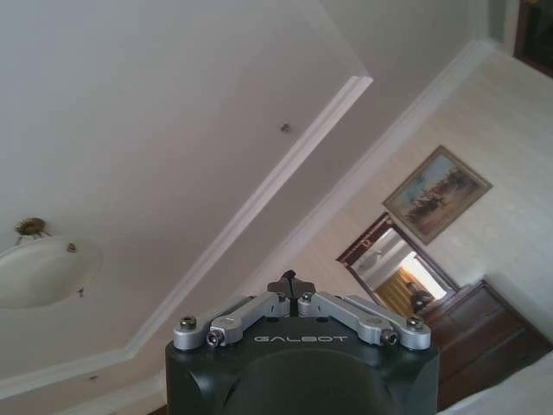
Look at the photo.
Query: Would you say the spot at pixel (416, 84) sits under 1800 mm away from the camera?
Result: nope
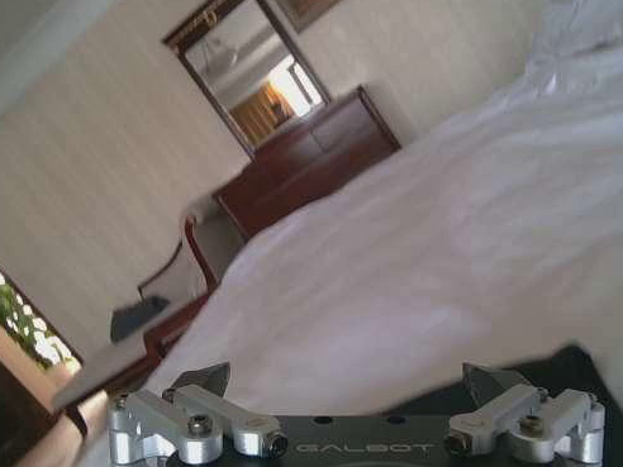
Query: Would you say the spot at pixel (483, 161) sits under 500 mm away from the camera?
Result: nope
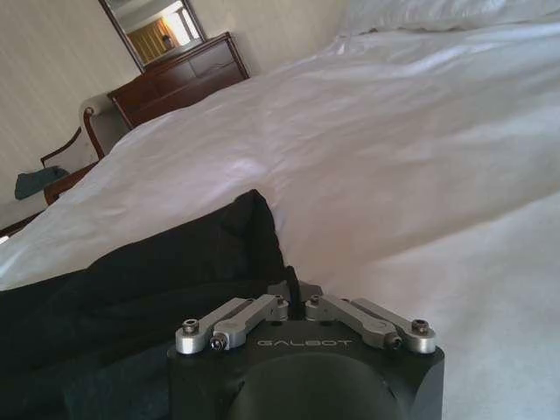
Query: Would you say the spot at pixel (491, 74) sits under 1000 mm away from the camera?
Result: yep
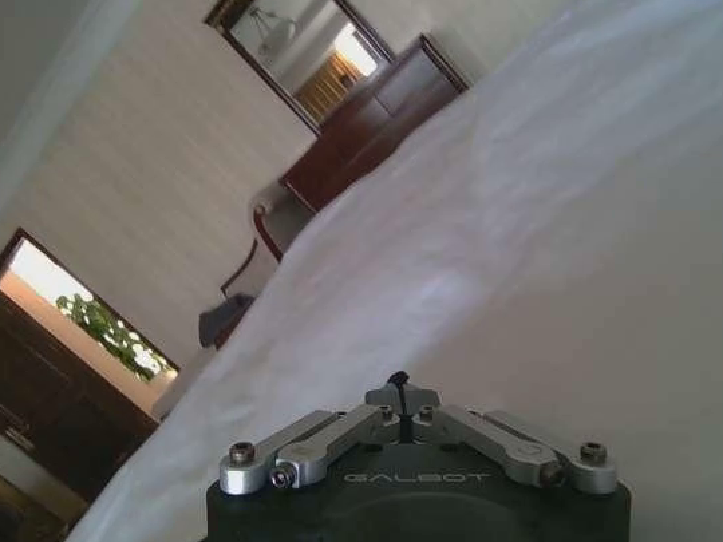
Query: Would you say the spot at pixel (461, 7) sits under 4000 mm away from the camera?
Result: yep
